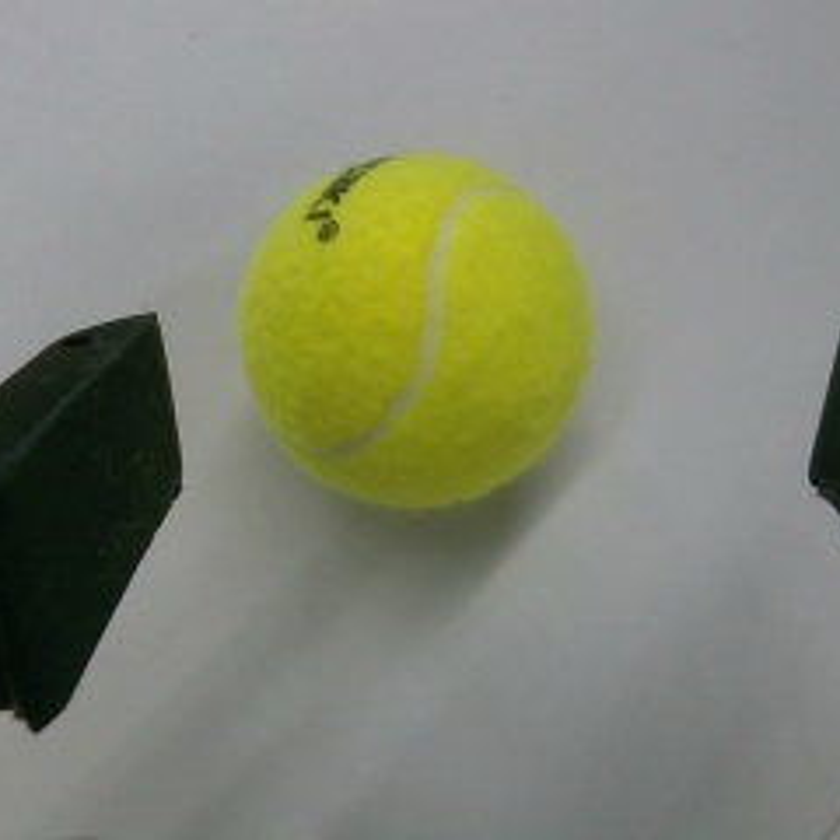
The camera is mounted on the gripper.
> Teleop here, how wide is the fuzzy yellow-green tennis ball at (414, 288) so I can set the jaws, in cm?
6.0 cm
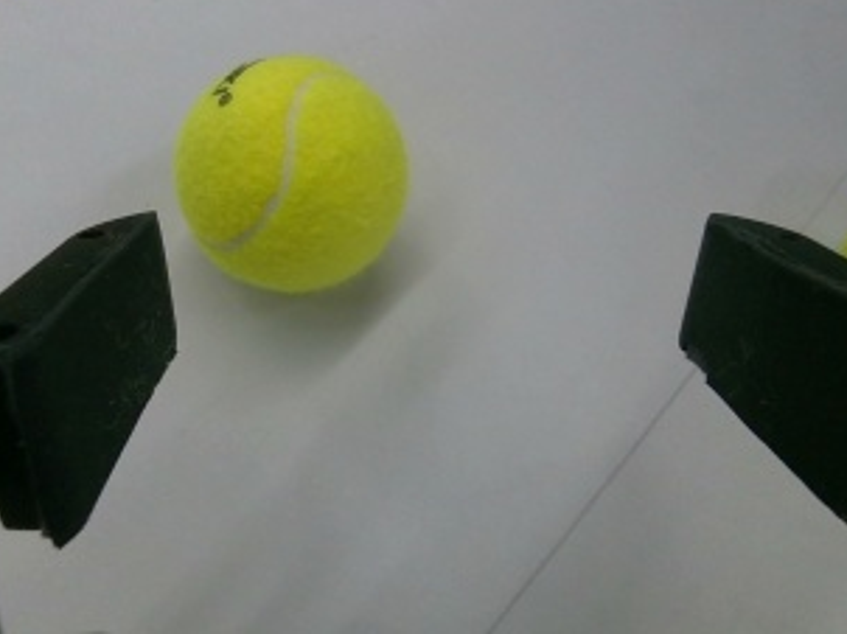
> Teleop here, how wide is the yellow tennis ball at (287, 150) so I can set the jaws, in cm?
6.0 cm
